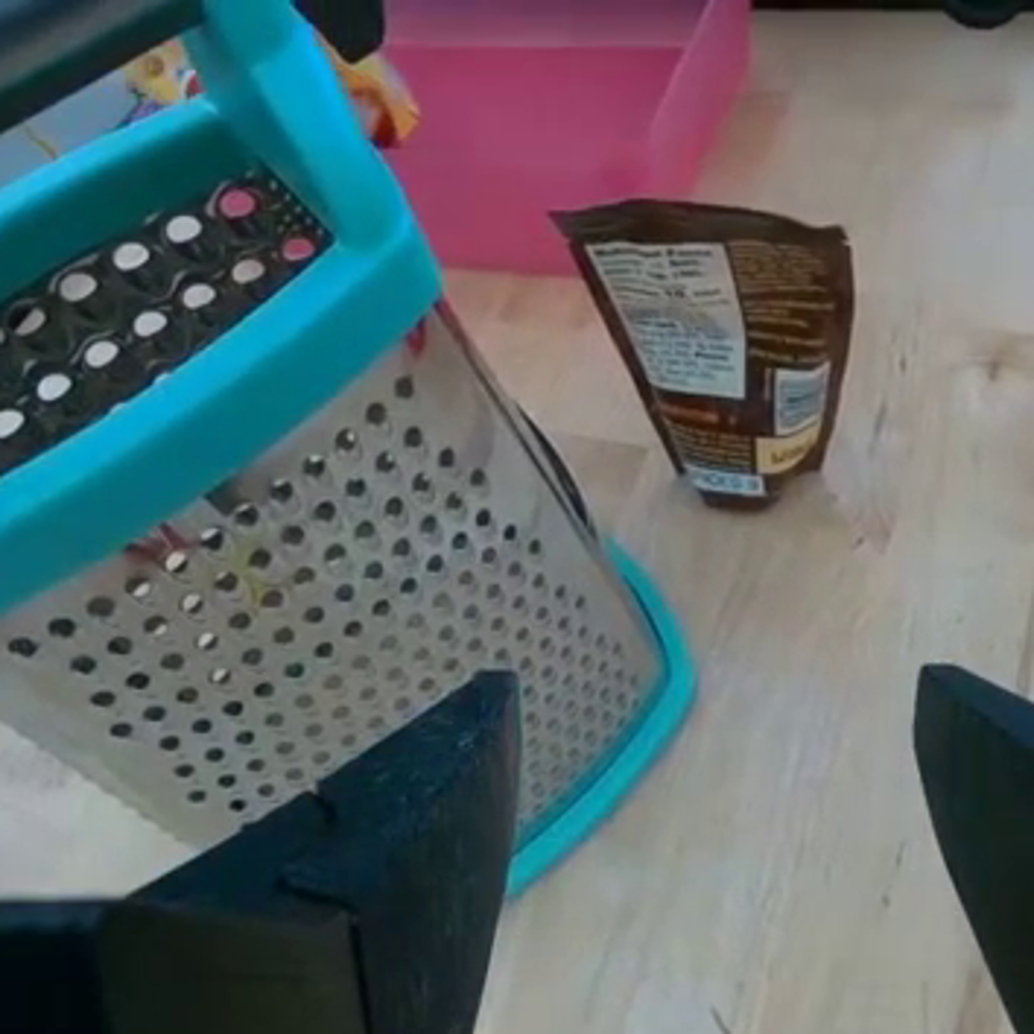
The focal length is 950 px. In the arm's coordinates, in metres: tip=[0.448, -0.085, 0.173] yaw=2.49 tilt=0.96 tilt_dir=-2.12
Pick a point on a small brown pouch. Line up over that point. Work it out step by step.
Small brown pouch: at (711, 346)
Where the gripper would land: (762, 974)
Offset right in the image ≈ 0.001 m
Offset up in the image ≈ 0.168 m
Image right, in the arm's axes = (cos(yaw), sin(yaw)) = (cos(2.49), sin(2.49)) = (-0.795, 0.606)
Image up, in the arm's axes = (-sin(yaw), cos(yaw)) = (-0.606, -0.795)
Move = offset right × image right + offset up × image up = 0.001 × (-0.795, 0.606) + 0.168 × (-0.606, -0.795) = (-0.103, -0.133) m
Goal = tip + move = (0.448, -0.085) + (-0.103, -0.133) = (0.345, -0.218) m
Length of the move = √((-0.103)² + (-0.133)²) = 0.168 m
Lined up before the move (within 0.02 m)? 0.168 ≥ 0.02, so no
